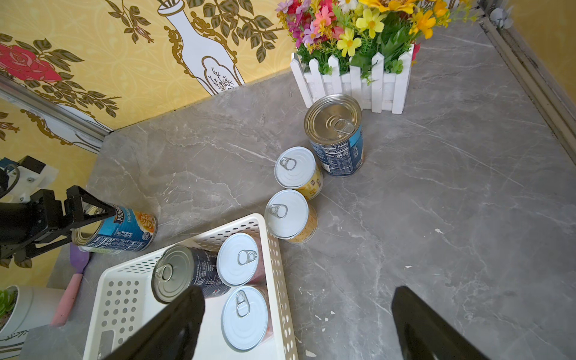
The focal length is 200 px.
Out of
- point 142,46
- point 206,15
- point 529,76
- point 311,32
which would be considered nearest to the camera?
point 311,32

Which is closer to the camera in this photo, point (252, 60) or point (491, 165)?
point (491, 165)

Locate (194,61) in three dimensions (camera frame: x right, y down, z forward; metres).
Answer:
(-0.267, -0.302, 0.548)

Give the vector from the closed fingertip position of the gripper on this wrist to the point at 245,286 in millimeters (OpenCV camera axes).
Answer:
(-71, 95, 203)

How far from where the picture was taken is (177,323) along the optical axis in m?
0.08

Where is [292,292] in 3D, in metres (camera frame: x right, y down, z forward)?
(-0.001, 0.172, 0.335)

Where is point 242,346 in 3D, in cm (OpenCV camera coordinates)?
(-6.8, 20.6, 27.1)

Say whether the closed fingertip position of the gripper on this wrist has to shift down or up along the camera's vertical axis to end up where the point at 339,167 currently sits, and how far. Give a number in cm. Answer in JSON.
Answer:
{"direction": "up", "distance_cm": 7.2}

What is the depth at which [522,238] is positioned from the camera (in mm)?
272

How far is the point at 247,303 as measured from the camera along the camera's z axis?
28.9 centimetres

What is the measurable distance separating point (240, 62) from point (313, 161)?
391 mm

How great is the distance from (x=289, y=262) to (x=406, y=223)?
20.1cm

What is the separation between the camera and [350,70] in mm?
347

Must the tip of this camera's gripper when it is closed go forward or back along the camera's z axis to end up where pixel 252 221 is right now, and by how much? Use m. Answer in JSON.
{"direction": "forward", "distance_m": 0.230}

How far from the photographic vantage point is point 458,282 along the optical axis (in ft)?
0.90

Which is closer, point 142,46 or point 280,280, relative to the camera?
point 280,280

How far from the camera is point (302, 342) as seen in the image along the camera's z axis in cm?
30.5

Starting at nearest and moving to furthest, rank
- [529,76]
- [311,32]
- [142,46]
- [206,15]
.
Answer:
[311,32] < [529,76] < [206,15] < [142,46]

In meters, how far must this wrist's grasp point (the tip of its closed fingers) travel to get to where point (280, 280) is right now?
0.24

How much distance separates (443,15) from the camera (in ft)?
0.82

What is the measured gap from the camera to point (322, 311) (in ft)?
1.02

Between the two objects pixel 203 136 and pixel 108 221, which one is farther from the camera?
pixel 203 136

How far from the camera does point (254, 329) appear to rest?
10.77 inches

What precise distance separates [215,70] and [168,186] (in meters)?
0.33

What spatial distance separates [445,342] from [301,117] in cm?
44.9

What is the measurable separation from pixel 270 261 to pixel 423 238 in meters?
0.23

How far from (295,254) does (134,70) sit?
633mm
